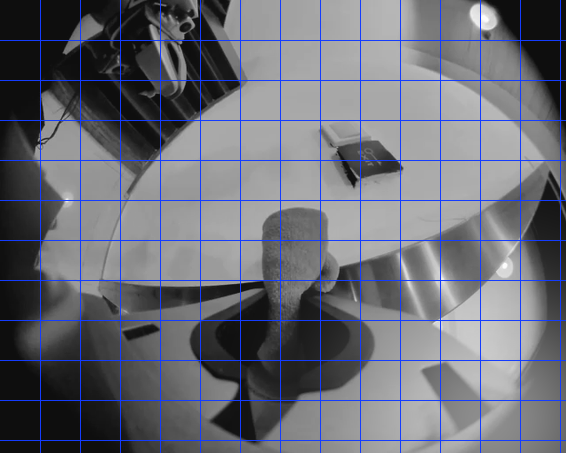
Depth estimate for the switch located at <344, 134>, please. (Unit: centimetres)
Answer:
22.8
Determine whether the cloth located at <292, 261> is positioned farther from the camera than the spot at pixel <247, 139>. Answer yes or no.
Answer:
No.
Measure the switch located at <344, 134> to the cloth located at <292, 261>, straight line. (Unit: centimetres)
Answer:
27.2
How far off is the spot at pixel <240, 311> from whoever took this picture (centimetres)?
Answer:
6.5
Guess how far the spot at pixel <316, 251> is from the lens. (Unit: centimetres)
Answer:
10.1
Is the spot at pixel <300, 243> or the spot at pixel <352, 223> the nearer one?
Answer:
spot at pixel <300, 243>
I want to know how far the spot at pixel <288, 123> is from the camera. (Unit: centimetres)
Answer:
31.3
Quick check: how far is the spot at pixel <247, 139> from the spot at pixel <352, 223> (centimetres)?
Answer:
35.0
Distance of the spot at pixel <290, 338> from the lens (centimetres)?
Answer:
8.3
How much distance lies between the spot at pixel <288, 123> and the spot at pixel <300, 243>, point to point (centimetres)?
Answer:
35.5
